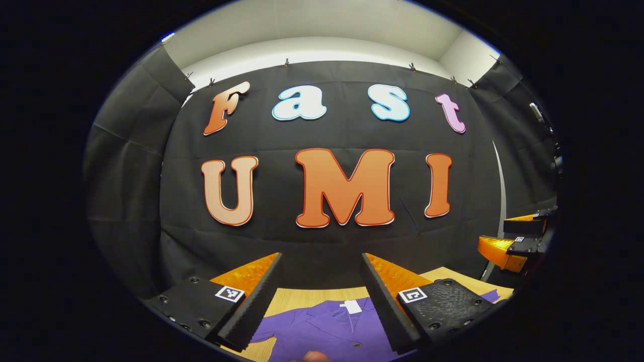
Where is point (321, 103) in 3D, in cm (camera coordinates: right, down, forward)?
(-0.3, -40.3, 62.2)

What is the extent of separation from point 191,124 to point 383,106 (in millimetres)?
1062

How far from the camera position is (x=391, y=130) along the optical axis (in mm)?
602

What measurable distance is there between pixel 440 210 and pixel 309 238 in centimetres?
60.8

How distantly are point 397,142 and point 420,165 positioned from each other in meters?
0.152

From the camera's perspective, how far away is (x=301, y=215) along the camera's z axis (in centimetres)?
60.3

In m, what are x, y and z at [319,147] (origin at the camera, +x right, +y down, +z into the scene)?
(-0.009, -0.166, 0.612)

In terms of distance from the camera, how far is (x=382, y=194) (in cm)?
59.3

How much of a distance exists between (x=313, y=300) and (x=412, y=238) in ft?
1.780

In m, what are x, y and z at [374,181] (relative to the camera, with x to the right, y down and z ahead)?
(0.199, -0.016, 0.593)

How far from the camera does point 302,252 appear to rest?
614 mm

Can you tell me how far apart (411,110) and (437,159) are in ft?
0.946

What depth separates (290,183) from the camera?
0.612 meters

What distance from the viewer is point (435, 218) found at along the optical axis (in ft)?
1.956

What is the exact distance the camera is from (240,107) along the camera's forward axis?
645 millimetres

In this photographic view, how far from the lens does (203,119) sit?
661 millimetres

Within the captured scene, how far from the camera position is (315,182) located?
59.9 centimetres

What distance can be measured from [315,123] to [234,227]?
2.033ft
